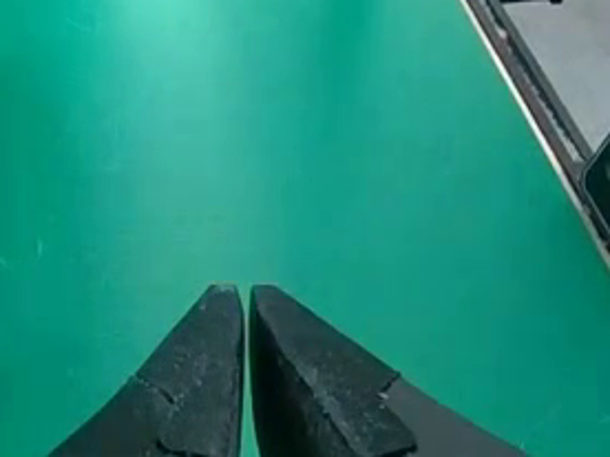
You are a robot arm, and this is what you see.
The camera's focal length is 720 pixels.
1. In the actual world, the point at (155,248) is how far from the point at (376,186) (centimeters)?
11.7 cm
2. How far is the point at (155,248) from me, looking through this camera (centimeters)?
33.6 cm
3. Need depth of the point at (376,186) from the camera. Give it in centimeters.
37.4 cm
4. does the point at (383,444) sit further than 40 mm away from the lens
Yep
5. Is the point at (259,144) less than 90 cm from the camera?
Yep
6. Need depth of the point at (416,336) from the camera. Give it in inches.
12.7 in
